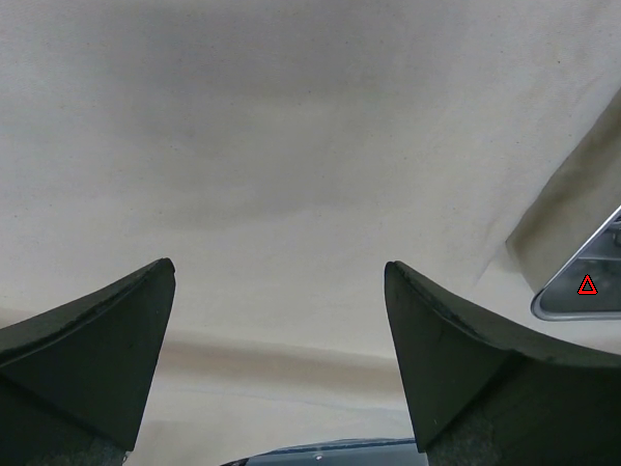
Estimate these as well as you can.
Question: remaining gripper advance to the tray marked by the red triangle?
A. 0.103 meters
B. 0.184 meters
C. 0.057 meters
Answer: C

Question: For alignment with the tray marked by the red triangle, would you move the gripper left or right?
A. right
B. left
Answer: A

